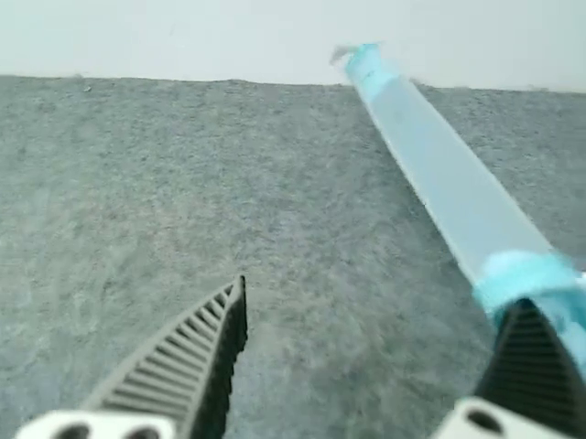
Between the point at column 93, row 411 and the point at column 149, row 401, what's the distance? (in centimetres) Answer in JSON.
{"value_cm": 1.0}
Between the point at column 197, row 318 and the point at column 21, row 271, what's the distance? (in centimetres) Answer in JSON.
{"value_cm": 20.8}
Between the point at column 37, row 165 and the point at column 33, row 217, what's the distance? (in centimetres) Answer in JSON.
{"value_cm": 5.4}
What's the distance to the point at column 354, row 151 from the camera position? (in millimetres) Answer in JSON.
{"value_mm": 319}
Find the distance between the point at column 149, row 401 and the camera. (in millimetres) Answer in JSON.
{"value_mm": 80}
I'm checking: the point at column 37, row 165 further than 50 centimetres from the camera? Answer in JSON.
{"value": false}
